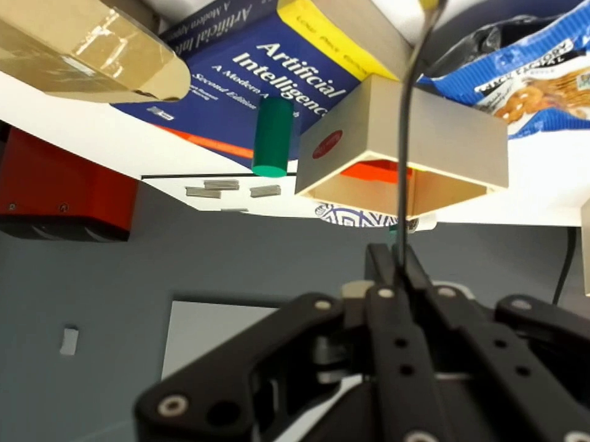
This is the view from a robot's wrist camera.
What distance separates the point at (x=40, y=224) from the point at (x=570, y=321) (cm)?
229.0 centimeters.
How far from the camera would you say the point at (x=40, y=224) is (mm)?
2055 millimeters.
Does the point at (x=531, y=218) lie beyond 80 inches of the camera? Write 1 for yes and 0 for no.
0
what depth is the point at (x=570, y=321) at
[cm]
11.2 centimeters.
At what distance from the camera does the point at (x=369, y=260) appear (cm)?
15.7 centimeters.
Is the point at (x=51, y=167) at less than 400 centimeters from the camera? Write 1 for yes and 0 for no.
1
